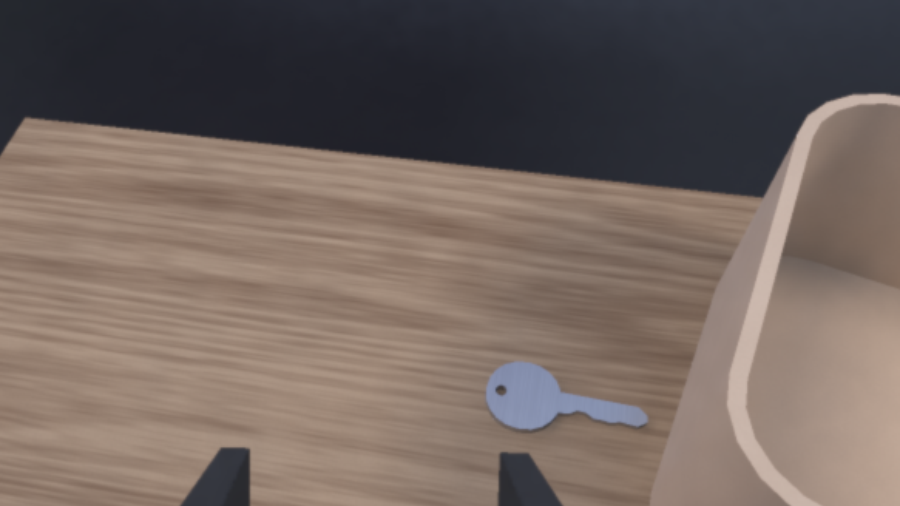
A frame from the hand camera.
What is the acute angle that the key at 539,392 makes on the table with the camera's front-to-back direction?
~89 degrees

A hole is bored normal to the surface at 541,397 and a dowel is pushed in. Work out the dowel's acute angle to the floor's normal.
~0 degrees

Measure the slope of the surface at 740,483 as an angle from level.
~90 degrees

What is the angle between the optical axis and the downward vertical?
~36 degrees

